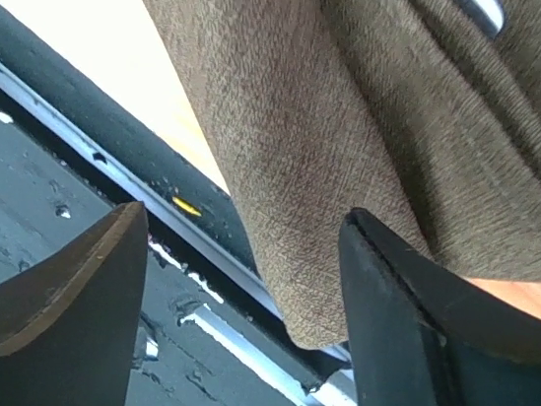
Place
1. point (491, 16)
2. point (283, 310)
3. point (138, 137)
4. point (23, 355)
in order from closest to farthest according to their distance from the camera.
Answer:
point (23, 355) < point (491, 16) < point (283, 310) < point (138, 137)

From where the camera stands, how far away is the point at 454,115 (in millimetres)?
165

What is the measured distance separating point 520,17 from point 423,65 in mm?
26

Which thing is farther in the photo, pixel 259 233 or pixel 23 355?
pixel 259 233

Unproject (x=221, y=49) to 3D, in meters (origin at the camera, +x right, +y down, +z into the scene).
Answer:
(-0.012, -0.039, 0.157)

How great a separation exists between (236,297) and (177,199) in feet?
0.143

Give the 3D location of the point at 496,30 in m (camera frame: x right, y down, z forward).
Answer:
(0.057, -0.044, 0.159)

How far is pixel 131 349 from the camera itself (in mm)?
129

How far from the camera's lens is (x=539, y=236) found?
0.163 m

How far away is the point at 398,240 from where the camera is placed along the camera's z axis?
117mm

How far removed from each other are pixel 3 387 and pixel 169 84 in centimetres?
15.0

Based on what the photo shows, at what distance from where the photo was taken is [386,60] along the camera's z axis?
172 mm

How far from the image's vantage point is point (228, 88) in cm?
16.1

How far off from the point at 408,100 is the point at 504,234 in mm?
43

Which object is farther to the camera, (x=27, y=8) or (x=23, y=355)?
(x=27, y=8)

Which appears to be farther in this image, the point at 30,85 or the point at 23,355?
the point at 30,85

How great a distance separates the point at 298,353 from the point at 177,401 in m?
0.067

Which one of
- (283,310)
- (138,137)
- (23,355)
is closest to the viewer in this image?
(23,355)

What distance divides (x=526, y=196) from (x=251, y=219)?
7.0 cm

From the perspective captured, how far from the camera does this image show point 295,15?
0.155 meters

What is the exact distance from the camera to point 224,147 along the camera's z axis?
6.71 inches

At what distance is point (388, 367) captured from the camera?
0.322 feet

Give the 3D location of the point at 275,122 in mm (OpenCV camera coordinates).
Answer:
(1, -21, 163)
